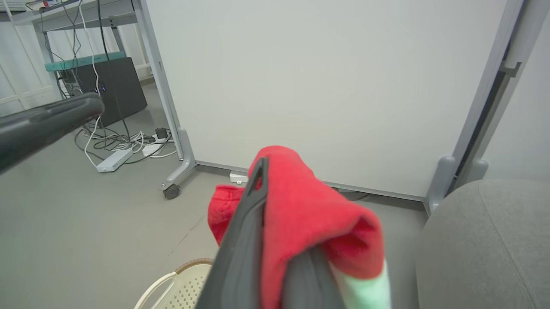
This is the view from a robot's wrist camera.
depth of the basket at (180, 283) ... 0.437 metres.
depth of the seat at (481, 240) ... 0.272 metres.
depth of the spot at (103, 89) ... 1.534 metres.
depth of the spot at (183, 24) ... 0.652 metres.
depth of the spot at (405, 60) ... 0.501 metres.
depth of the spot at (428, 293) ... 0.348 metres.
